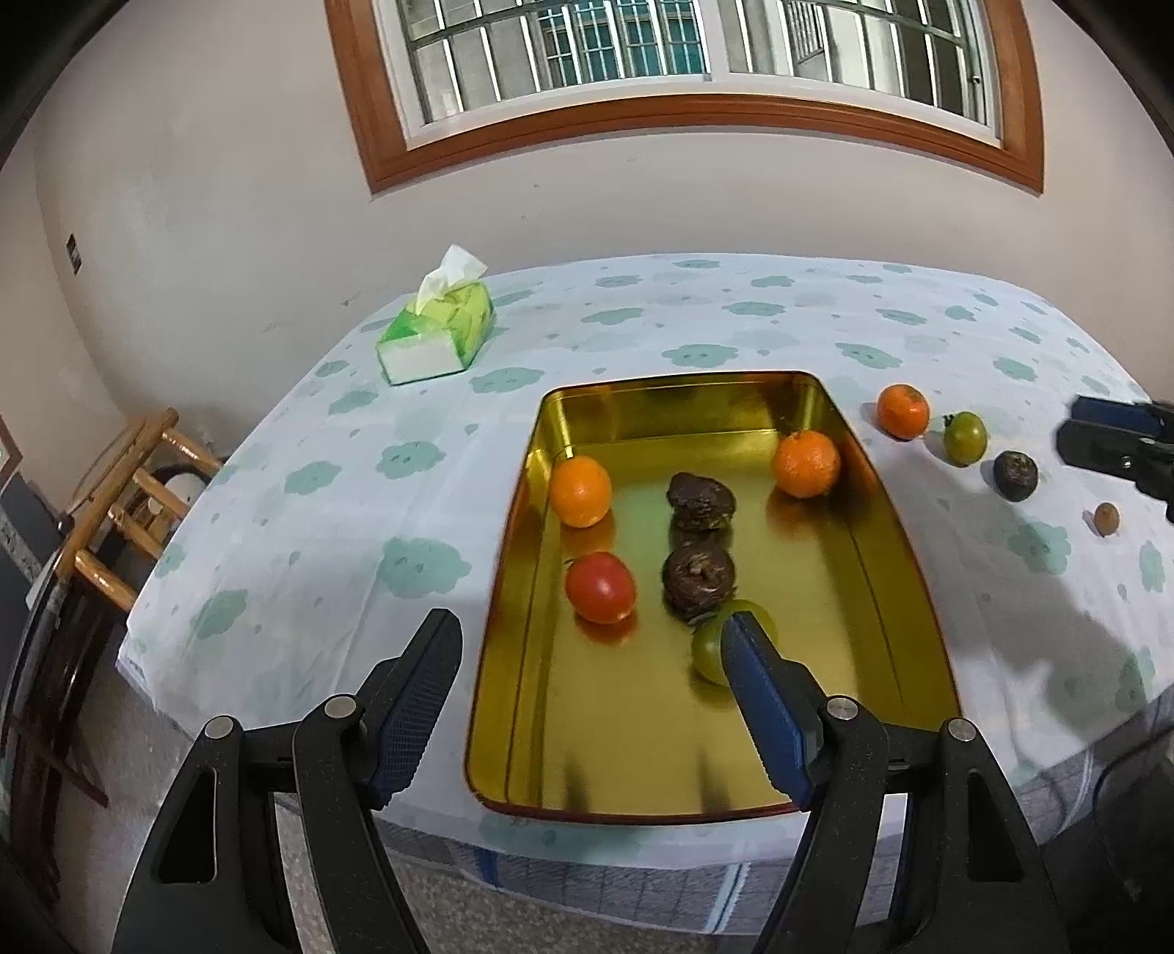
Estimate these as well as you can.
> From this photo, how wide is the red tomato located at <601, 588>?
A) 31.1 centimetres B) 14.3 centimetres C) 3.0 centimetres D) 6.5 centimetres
C) 3.0 centimetres
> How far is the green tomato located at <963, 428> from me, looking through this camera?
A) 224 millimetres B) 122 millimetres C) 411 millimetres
A) 224 millimetres
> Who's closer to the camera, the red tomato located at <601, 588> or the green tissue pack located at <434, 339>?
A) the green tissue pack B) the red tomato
B) the red tomato
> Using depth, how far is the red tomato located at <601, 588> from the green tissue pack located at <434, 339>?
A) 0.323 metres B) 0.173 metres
A) 0.323 metres
